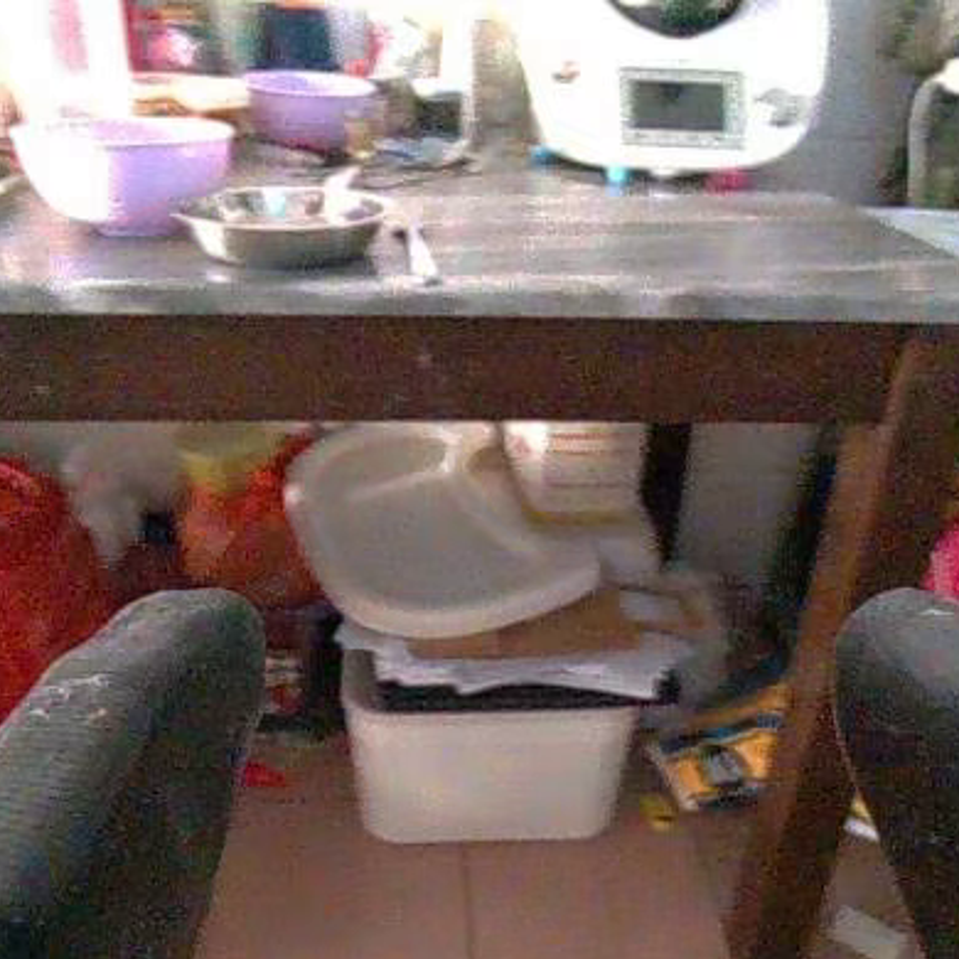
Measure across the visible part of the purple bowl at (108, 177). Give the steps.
True span ≈ 12.2 cm
Opposite edges: (30, 177), (222, 177)
Span in the image = 222 − 30 = 192 px
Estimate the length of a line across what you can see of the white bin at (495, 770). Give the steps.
True span ≈ 30.9 cm
Opposite edges: (353, 741), (615, 796)
Span in the image = √((615 − 353)² + (796 − 741)²) = 268 px
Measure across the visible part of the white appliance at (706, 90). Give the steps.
True span ≈ 27.6 cm
Opposite edges: (529, 90), (822, 90)
Span in the image = 822 − 529 = 293 px
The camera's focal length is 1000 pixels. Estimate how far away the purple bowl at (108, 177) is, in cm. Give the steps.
Distance from the camera = focal length × true span / span in the image = 1000 × 12.2 / 192 = 63.5 cm
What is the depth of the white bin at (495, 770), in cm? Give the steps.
Distance from the camera = focal length × true span / span in the image = 1000 × 30.9 / 268 = 115.3 cm
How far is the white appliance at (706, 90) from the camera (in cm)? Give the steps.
Distance from the camera = focal length × true span / span in the image = 1000 × 27.6 / 293 = 94.2 cm
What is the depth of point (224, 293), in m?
0.585
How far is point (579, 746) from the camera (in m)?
1.085
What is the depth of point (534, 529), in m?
1.197
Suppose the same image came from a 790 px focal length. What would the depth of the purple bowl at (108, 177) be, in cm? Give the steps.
Distance from the camera = focal length × true span / span in the image = 790 × 12.2 / 192 = 50.2 cm
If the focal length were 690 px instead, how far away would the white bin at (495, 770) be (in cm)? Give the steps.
Distance from the camera = focal length × true span / span in the image = 690 × 30.9 / 268 = 79.6 cm
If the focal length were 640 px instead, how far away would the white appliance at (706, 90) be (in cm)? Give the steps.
Distance from the camera = focal length × true span / span in the image = 640 × 27.6 / 293 = 60.3 cm
